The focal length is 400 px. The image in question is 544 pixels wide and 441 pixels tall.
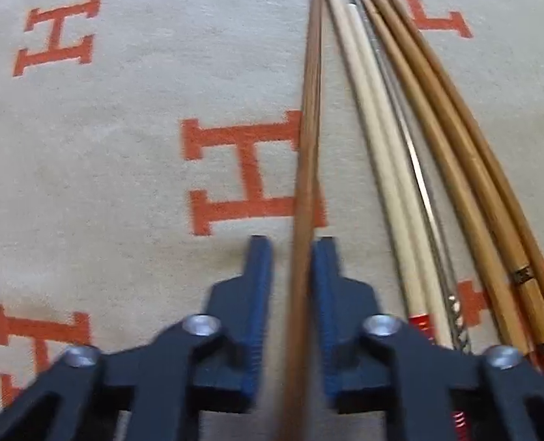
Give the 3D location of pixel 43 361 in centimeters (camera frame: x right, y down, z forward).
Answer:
(-8.4, 5.7, 12.6)

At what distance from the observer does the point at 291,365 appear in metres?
0.125

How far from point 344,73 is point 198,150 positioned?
0.066 metres

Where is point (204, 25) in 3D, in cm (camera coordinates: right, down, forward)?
(-3.1, -8.3, 15.7)

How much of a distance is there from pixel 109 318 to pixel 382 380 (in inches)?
3.76

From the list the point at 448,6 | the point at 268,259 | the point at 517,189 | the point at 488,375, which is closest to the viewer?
the point at 488,375

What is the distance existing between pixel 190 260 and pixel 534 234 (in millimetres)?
129

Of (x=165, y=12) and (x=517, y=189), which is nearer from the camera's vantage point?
(x=517, y=189)

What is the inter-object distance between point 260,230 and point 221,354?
0.059 meters

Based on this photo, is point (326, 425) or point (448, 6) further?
point (448, 6)

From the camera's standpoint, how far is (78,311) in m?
0.131

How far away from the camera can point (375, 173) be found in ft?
0.459

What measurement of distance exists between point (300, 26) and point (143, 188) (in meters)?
0.093

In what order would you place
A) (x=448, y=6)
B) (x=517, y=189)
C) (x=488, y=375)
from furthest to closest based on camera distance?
(x=448, y=6) → (x=517, y=189) → (x=488, y=375)

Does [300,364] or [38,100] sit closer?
[300,364]

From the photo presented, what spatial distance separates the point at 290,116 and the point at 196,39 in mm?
55

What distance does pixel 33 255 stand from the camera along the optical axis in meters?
0.135

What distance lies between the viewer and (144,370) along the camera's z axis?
0.074m

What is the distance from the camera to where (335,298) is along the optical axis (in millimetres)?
96

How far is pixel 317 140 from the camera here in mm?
143

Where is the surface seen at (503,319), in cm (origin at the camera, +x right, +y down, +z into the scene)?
(8.0, 3.9, 12.2)

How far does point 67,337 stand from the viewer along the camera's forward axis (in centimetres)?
12.8

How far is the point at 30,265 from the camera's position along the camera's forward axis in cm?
13.4
